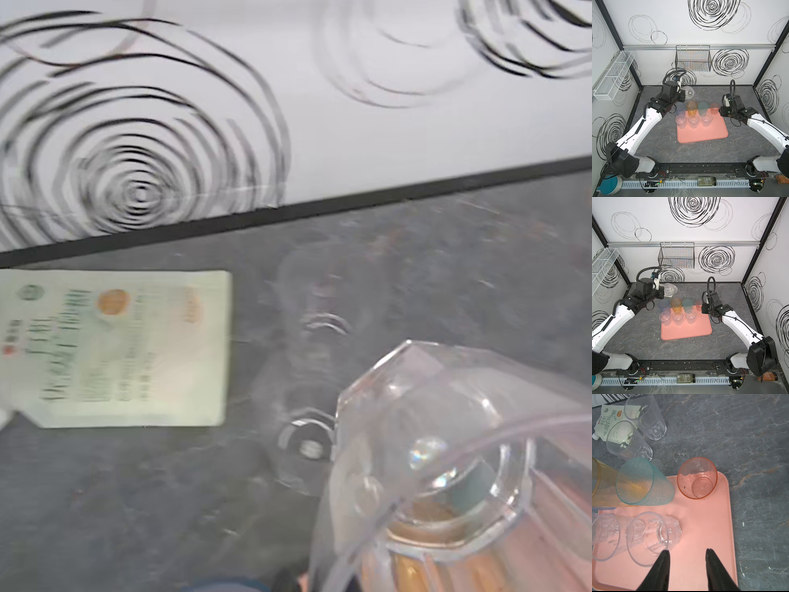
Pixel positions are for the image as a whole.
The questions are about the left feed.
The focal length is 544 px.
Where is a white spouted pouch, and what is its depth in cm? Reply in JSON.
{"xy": [109, 349], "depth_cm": 45.2}
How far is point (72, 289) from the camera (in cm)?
48.2
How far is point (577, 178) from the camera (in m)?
0.64
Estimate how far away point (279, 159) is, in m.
0.56
